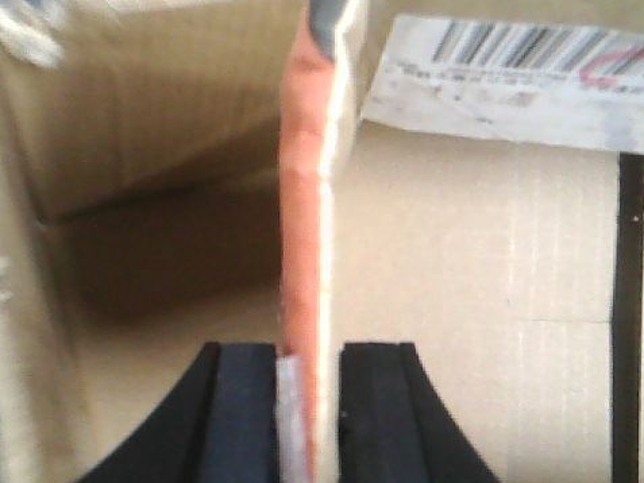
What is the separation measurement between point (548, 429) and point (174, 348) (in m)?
0.209

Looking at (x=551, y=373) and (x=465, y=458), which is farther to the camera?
(x=551, y=373)

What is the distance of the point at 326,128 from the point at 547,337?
14.6 centimetres

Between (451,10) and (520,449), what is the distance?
0.514ft

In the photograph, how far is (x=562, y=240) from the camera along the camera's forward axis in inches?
8.69

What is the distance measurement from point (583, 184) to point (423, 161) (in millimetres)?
57

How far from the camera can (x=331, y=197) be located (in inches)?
4.22

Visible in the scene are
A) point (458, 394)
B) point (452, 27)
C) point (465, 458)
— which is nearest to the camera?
point (465, 458)

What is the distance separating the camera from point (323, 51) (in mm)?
106

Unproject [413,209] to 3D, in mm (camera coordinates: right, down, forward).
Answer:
(28, -10, 205)

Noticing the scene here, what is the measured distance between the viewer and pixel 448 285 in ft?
0.690

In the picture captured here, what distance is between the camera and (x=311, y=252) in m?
0.105

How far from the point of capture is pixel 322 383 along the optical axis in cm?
9.4

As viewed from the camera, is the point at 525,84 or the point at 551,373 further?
the point at 551,373

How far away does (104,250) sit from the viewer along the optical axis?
368 mm

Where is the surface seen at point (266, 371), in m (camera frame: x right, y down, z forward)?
(-0.008, 0.019, 0.099)

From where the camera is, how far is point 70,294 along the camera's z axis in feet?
1.172

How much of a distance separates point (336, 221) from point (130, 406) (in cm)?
21.5

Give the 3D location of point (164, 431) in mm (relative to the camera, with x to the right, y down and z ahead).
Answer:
(-20, 24, 85)

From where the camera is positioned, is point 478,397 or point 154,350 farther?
point 154,350

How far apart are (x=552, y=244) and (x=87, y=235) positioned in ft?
0.824

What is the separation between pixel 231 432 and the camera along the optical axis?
8.8 cm

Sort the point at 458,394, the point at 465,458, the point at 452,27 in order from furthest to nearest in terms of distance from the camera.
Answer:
the point at 458,394 → the point at 452,27 → the point at 465,458
